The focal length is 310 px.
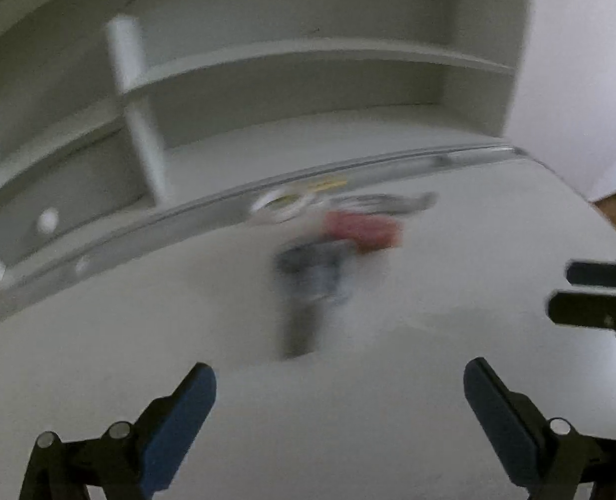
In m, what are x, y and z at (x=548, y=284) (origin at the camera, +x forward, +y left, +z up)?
(0.213, -0.215, -0.026)

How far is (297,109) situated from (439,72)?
0.878 ft

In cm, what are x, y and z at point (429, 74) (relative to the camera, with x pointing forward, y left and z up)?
(44.3, -19.9, 31.3)

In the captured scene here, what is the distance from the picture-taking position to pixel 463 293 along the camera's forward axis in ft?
0.70

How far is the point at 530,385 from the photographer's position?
0.15m

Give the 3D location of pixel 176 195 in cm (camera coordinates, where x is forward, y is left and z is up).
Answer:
(31.9, 14.8, 6.3)

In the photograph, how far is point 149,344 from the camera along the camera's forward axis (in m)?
0.19

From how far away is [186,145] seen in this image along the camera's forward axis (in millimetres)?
395

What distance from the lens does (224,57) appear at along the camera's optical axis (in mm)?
276

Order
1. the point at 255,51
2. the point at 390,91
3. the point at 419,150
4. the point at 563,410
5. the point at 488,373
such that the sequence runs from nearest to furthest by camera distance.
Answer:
the point at 488,373 → the point at 563,410 → the point at 255,51 → the point at 419,150 → the point at 390,91

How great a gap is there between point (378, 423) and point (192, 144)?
0.41 metres

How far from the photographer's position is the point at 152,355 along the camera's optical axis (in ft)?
0.62

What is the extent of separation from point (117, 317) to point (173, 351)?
0.220ft

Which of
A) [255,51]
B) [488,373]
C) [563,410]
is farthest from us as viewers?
[255,51]

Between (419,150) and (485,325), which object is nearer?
(485,325)

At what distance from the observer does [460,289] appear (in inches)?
8.47

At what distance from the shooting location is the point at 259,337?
19.6 centimetres

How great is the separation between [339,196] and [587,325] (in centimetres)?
24.1

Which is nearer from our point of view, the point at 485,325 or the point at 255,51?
the point at 485,325

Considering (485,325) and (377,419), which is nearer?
(377,419)

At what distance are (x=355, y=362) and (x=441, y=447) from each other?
0.08 m

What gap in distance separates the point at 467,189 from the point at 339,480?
313 millimetres

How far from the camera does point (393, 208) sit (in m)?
0.28
